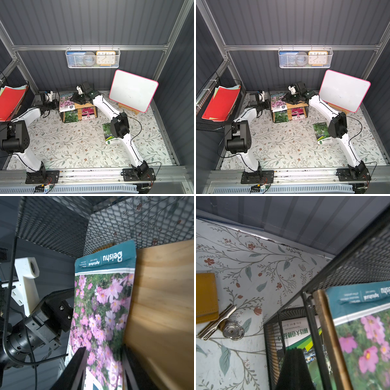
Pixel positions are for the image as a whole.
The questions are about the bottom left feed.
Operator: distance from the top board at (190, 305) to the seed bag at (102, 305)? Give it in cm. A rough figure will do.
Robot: roughly 7 cm
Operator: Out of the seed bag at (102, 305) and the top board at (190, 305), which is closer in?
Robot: Closer: the top board
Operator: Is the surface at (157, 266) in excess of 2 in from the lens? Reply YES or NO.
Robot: YES.
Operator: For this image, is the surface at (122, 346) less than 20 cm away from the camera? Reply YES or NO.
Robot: YES.
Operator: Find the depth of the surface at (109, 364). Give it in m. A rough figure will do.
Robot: Roughly 0.09 m.
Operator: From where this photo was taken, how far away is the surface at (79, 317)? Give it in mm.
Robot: The depth is 145 mm.
